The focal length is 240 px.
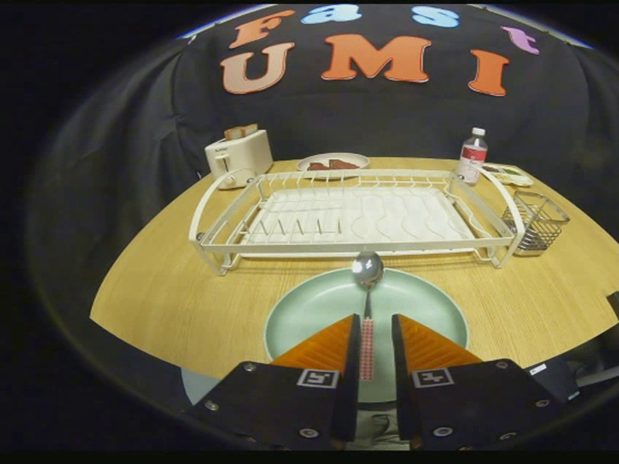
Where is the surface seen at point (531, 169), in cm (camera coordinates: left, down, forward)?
(-91.8, -32.3, 62.6)

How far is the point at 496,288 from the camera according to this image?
23.4 cm

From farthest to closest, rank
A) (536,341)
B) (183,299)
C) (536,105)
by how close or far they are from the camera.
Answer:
1. (536,105)
2. (183,299)
3. (536,341)

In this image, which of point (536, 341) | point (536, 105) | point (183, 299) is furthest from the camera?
point (536, 105)

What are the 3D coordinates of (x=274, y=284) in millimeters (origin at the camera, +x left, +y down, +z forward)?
(49, 79, 306)

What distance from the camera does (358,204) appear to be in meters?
0.468

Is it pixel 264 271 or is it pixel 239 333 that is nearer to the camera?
pixel 239 333

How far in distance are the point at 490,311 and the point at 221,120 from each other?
1047 millimetres

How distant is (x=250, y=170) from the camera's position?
599 mm

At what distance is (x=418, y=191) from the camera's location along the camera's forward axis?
1.570 ft

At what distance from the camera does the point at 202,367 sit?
8.10 inches

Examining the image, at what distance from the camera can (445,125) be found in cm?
64.8

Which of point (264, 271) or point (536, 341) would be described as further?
point (264, 271)

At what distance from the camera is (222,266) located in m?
0.337

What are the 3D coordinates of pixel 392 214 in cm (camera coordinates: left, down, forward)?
(-15.6, -3.9, 42.6)

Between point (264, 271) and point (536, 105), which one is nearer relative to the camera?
point (264, 271)

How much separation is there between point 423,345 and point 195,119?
3.674 ft

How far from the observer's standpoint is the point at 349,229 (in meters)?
0.403

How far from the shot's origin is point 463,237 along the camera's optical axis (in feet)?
1.073

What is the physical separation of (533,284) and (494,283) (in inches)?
2.98

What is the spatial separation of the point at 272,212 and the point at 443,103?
70.1cm

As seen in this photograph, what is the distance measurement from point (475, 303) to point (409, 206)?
10.68 inches

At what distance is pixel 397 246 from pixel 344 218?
0.626 ft
